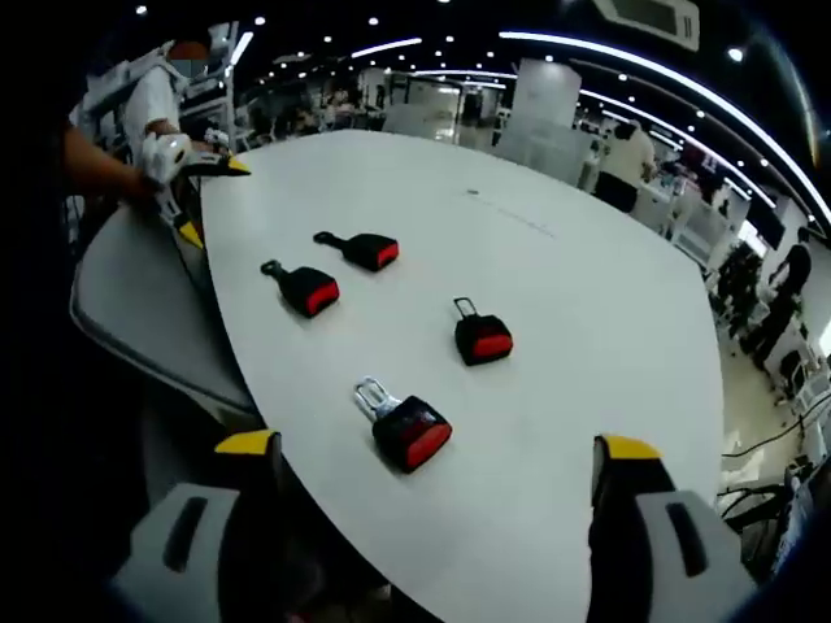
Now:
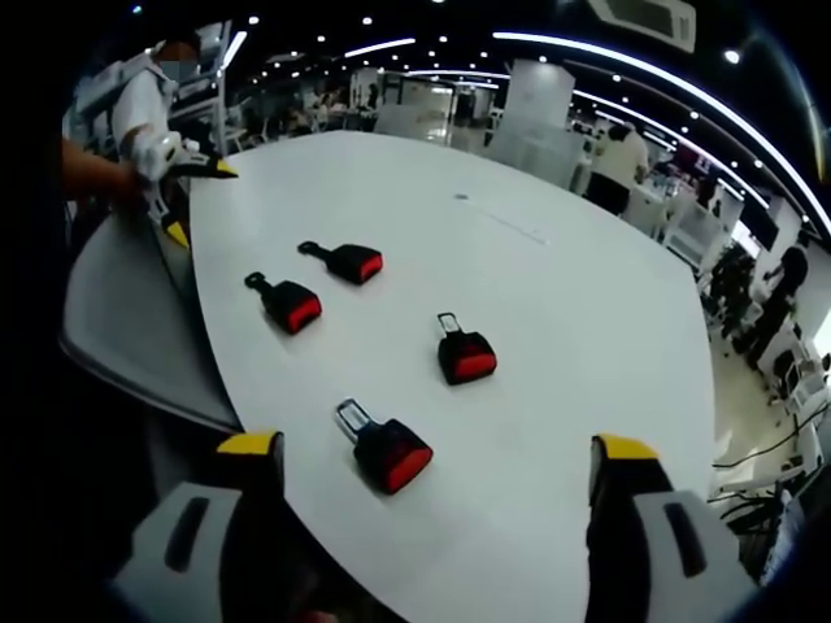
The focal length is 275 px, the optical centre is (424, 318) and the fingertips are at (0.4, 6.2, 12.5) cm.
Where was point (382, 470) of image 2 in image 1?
[401, 447]
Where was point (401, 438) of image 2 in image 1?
[420, 414]
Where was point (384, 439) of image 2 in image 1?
[403, 416]
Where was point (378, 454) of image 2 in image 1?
[396, 432]
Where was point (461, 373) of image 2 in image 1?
[479, 354]
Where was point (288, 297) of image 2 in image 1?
[306, 282]
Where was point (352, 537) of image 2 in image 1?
[368, 519]
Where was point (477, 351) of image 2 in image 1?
[493, 333]
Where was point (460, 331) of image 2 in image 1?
[476, 315]
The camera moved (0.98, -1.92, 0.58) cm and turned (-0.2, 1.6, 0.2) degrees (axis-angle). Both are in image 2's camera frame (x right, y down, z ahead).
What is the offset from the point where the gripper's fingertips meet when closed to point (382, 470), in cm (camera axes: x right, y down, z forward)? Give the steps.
Same point in image 1: (401, 447)
Lens distortion: too large to triangulate
Depth by eye ≈ 18.1 cm
Right of the camera ≈ -3.1 cm
Down from the camera ≈ 11.2 cm
Offset = (right, down, depth) − fingertips = (-3.1, 11.2, 18.1) − (0.4, 6.2, 12.5) = (-3.5, 5.0, 5.6) cm
Between the fingers? no
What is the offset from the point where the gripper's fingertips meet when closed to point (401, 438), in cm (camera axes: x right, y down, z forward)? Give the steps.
Same point in image 1: (420, 414)
Lens distortion: too large to triangulate
Depth by eye ≈ 19.9 cm
Right of the camera ≈ -1.8 cm
Down from the camera ≈ 9.2 cm
Offset = (right, down, depth) − fingertips = (-1.8, 9.2, 19.9) − (0.4, 6.2, 12.5) = (-2.2, 3.0, 7.4) cm
Between the fingers? no
